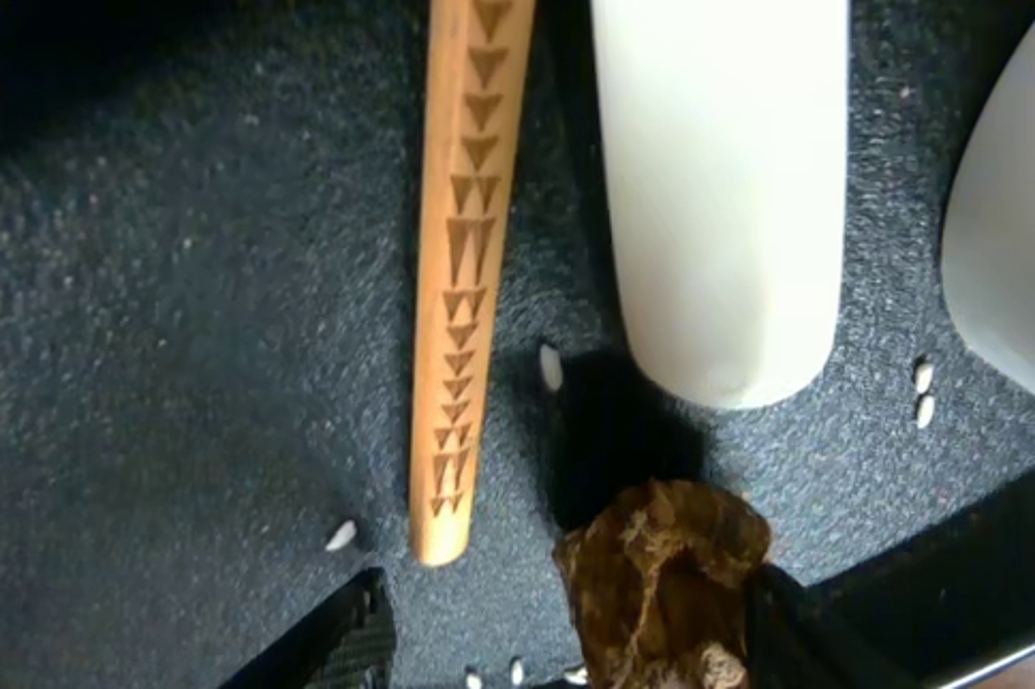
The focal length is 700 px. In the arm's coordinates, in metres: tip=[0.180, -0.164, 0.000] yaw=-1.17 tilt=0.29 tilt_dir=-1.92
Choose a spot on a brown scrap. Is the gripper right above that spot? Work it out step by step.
Brown scrap: pixel (661, 591)
Going straight down, the gripper lands at: (568, 602)
Gap right in the picture ≈ 0.011 m
Gap up in the picture ≈ 0.006 m
Picture right, in the arm's axes = (cos(yaw), sin(yaw)) = (cos(-1.17), sin(-1.17)) = (0.390, -0.921)
Picture up, in the arm's axes = (-sin(yaw), cos(yaw)) = (0.921, 0.390)
Move = gap right · picture right + gap up · picture up = 0.011 · (0.390, -0.921) + 0.006 · (0.921, 0.390) = (0.010, -0.008) m
Goal = tip + move = (0.180, -0.164) + (0.010, -0.008) = (0.190, -0.172) m
Length of the move = √(0.010² + (-0.008)²) = 0.013 m
Lined up (within 0.02 m)? 0.013 < 0.02, so yes
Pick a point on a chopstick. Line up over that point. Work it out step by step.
Chopstick: pixel (460, 249)
Going straight down, the gripper lands at: (568, 602)
Gap right in the picture ≈ -0.009 m
Gap up in the picture ≈ 0.053 m
Picture right, in the arm's axes = (cos(yaw), sin(yaw)) = (cos(-1.17), sin(-1.17)) = (0.390, -0.921)
Picture up, in the arm's axes = (-sin(yaw), cos(yaw)) = (0.921, 0.390)
Move = gap right · picture right + gap up · picture up = -0.009 · (0.390, -0.921) + 0.053 · (0.921, 0.390) = (0.045, 0.029) m
Goal = tip + move = (0.180, -0.164) + (0.045, 0.029) = (0.225, -0.135) m
Length of the move = √(0.045² + 0.029²) = 0.054 m
Lined up before the move (within 0.02 m)? 0.054 ≥ 0.02, so no
